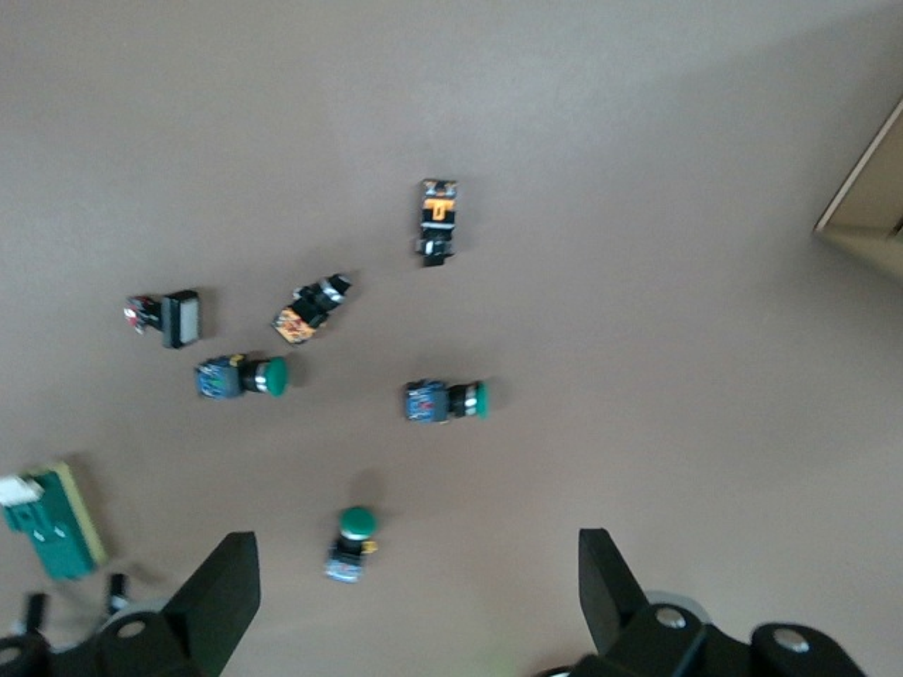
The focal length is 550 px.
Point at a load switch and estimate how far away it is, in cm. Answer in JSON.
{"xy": [57, 518], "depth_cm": 54.4}
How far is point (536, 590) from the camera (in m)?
0.632
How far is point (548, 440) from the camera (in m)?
0.575
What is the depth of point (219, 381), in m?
0.514
